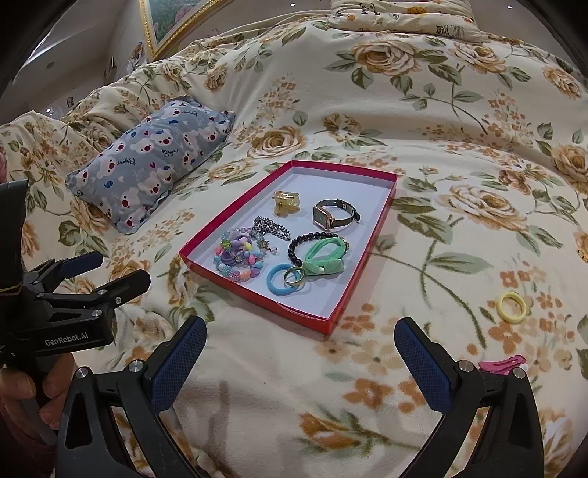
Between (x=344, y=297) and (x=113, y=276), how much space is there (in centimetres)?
46.6

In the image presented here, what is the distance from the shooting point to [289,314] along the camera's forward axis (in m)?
0.191

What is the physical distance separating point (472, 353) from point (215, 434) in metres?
0.214

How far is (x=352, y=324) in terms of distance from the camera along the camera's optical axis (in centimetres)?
19.0

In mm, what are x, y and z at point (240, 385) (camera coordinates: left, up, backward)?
(45, -104, -151)

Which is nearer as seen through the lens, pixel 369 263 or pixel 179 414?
pixel 179 414

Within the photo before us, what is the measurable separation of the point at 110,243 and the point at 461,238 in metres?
0.759

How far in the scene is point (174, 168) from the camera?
59.6 centimetres

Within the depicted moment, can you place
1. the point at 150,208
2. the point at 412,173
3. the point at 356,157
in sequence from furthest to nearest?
the point at 150,208, the point at 356,157, the point at 412,173

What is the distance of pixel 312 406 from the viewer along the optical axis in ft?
0.451

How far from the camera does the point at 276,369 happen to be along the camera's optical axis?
169mm

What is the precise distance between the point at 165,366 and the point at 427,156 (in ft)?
1.702

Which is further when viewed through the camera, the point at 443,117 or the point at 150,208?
the point at 150,208

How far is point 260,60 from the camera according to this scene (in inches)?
20.49

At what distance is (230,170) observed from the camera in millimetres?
594

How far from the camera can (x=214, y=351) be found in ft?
0.612

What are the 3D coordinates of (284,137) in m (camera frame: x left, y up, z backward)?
(0.039, 0.326, -0.584)
